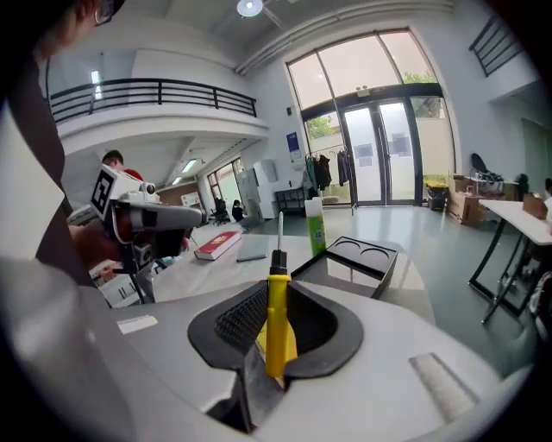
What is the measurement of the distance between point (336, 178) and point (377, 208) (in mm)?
1271

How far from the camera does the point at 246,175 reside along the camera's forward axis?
12.969 ft

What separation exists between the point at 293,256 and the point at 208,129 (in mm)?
2869

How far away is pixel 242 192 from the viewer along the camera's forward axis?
4.331m

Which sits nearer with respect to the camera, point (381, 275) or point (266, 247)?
point (381, 275)

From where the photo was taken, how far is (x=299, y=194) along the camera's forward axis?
348.2cm

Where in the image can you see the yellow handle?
(277, 319)

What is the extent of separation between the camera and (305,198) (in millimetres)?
3449

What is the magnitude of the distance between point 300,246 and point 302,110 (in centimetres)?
379.2

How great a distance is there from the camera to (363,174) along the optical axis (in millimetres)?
2742

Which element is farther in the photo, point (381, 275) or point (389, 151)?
point (389, 151)

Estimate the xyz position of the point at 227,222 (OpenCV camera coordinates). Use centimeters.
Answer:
(-224.2, 18.8, 555.6)

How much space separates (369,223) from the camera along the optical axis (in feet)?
7.094

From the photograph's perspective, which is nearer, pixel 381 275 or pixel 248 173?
pixel 381 275

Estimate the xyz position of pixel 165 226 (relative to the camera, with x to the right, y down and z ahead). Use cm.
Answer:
(-13.7, 1.0, 13.0)

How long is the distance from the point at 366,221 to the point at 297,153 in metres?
2.302

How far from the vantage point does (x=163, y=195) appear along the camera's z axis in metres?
4.962

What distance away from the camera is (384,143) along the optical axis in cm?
218.4
